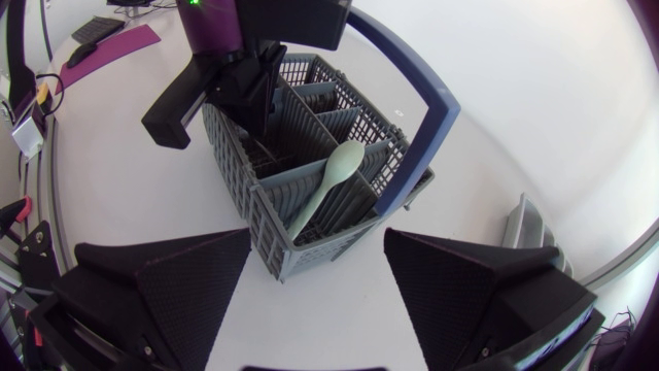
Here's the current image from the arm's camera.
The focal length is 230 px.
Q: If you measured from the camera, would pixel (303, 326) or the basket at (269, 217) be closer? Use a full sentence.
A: Of the two, pixel (303, 326) and the basket at (269, 217), the one nearest the camera is the basket at (269, 217).
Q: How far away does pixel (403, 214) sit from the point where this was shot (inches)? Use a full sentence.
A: From the viewpoint of this photo, pixel (403, 214) is 12 inches away.
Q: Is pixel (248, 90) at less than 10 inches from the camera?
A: Yes.
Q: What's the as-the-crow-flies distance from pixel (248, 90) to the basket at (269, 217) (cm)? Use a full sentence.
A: From pixel (248, 90) to the basket at (269, 217) it is 9 centimeters.
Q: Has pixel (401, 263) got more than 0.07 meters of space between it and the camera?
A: Yes.
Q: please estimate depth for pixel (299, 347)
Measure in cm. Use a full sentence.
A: In camera coordinates, pixel (299, 347) has a depth of 18 centimeters.
